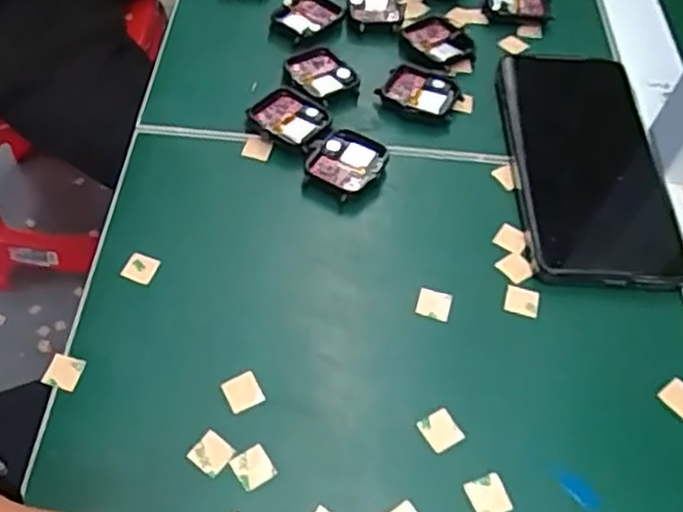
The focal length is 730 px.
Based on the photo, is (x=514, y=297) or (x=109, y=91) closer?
(x=514, y=297)

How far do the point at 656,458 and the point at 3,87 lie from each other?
2.202ft

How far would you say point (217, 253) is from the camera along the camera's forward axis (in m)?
0.377

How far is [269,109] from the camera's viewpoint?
425 millimetres

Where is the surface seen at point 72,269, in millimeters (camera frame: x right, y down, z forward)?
(-415, 22, 1091)

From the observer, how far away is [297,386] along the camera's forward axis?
337 millimetres

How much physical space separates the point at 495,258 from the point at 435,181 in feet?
0.193

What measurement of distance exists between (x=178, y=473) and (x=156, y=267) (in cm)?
10.9

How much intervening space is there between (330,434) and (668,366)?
0.534ft

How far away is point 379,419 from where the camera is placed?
333 millimetres

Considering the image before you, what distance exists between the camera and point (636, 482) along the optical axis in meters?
0.327

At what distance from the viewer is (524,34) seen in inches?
19.78

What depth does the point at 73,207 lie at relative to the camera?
1.336 m

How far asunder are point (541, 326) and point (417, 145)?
0.128 m

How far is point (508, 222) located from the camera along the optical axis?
16.11 inches

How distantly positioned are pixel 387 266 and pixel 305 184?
68 millimetres

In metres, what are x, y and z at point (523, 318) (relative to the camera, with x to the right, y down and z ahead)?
(0.089, 0.030, 0.372)

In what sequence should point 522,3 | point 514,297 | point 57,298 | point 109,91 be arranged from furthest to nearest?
point 57,298 → point 109,91 → point 522,3 → point 514,297

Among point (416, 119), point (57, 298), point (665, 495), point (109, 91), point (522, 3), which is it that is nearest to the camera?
point (665, 495)

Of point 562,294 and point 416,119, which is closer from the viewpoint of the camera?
point 562,294

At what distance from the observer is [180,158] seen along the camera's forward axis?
1.376ft

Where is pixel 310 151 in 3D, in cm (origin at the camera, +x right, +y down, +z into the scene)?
(-1.8, -6.0, 41.6)
